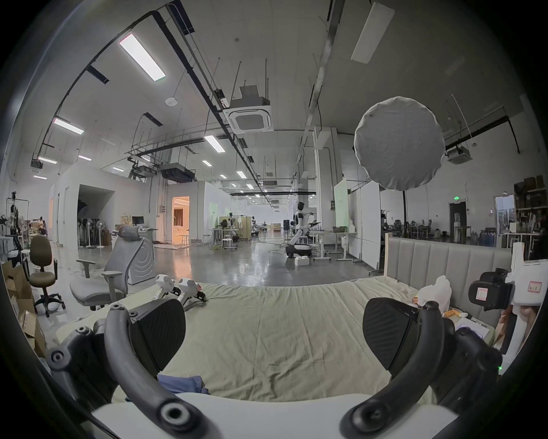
Between the spot at [156, 139] and the pale green sheet at [275, 326], which is further from where the shot was taken?
Answer: the spot at [156, 139]
If I drew a straight line from the spot at [243, 194] to the pale green sheet at [275, 326], how long would it be? No need to be exact.
Answer: 24 feet
Which is at a greater distance from the camera, the spot at [282, 356] or the spot at [332, 299]?
Answer: the spot at [332, 299]
Note to self: check how much farther the spot at [358, 221] is from the camera than the spot at [368, 227]. No need to be exact.
Answer: 2 feet
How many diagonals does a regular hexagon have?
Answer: Nine
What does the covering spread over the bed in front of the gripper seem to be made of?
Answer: Fabric
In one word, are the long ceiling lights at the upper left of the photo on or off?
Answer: On
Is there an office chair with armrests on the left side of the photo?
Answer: Yes, a grey one
